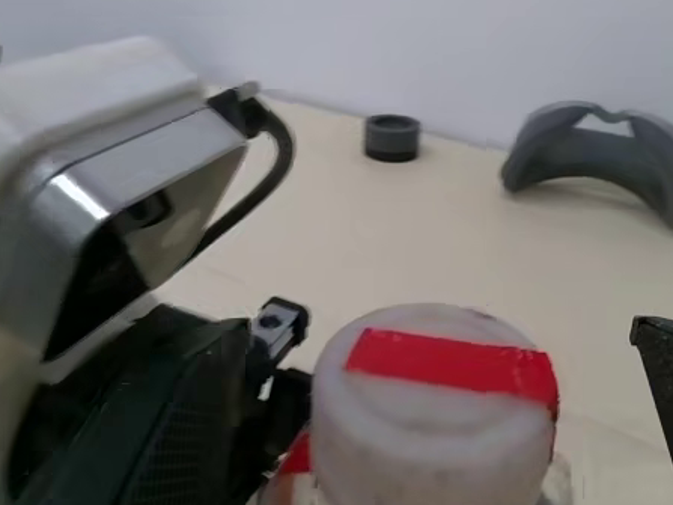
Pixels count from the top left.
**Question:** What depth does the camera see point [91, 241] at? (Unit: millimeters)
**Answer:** 92mm.

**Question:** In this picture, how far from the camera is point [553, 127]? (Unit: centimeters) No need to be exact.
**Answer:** 51cm.

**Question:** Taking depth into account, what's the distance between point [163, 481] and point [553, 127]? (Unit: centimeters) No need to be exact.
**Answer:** 51cm.

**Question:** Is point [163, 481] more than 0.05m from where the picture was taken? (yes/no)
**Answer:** Yes.

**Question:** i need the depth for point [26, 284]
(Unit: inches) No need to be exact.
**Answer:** 4in.

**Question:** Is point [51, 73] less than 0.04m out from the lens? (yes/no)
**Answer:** No.

